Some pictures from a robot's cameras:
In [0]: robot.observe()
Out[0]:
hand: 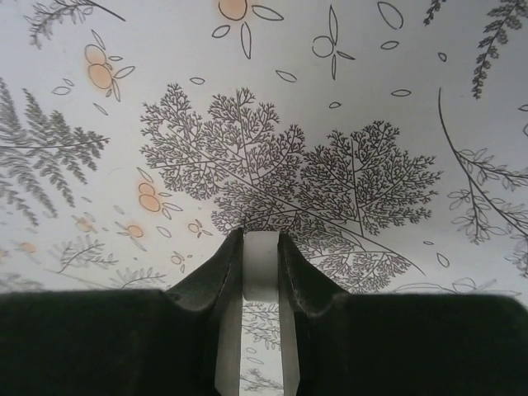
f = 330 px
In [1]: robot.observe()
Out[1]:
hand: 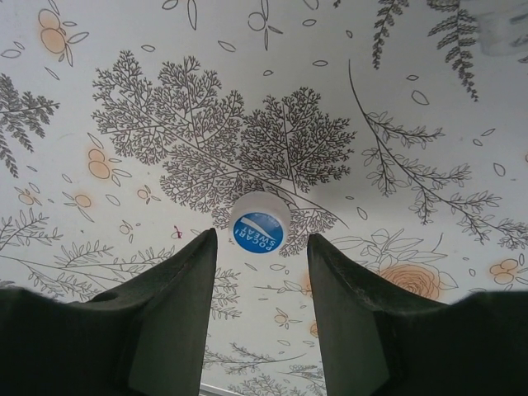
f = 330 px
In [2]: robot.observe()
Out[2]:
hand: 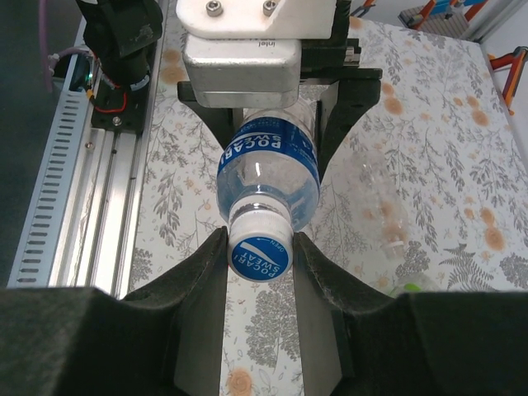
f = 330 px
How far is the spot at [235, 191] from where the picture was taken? 171 mm.
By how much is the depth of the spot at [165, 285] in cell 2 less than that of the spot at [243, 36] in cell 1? 45 mm.
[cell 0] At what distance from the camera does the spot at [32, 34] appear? 124 mm.
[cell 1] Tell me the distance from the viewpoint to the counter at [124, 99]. 145 mm.
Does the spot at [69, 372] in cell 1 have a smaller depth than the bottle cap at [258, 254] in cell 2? Yes.
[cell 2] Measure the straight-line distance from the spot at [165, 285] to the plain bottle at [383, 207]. 490 mm.
